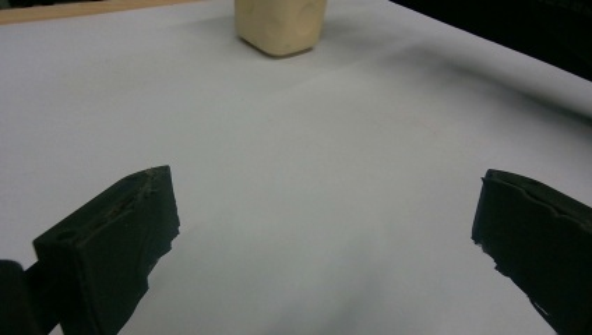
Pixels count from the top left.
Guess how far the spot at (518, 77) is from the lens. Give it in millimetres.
414 millimetres
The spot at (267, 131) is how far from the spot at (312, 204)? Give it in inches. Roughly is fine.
3 inches
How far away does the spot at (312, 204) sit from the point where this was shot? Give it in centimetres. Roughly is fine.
20 centimetres
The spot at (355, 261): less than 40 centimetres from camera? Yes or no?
yes
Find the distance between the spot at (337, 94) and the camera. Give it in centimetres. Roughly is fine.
31 centimetres
